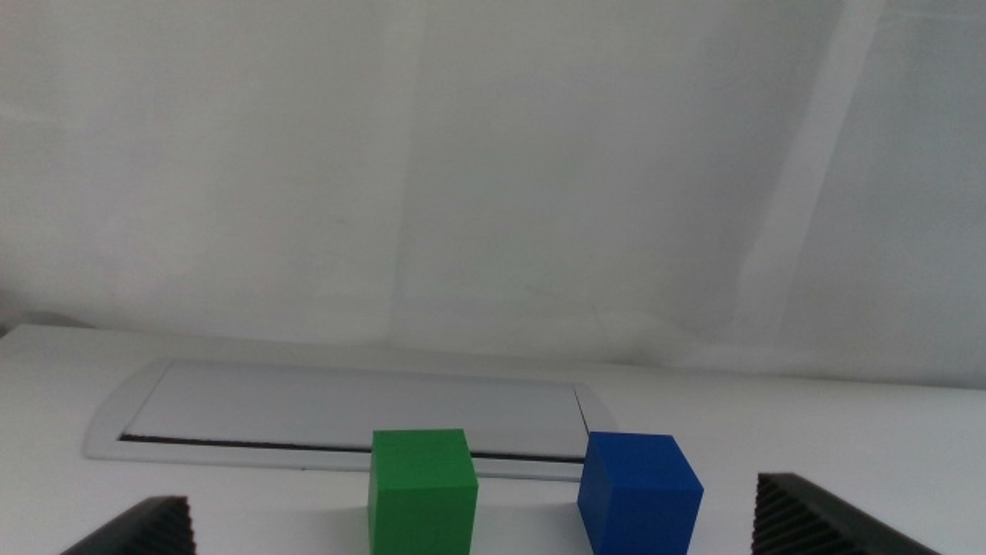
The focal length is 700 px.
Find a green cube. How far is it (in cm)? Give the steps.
Position in the image: (422, 489)
Edge pixels: (370, 491), (478, 491)
Size in pixels = 478 - 370 = 108 px
Actual size ≈ 4.9 cm
Depth = focal length · actual size / size in pixels = 700 · 4.9 / 108 = 31.8 cm
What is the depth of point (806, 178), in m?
0.544
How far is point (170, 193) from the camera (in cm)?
50.4
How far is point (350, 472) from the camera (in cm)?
41.1
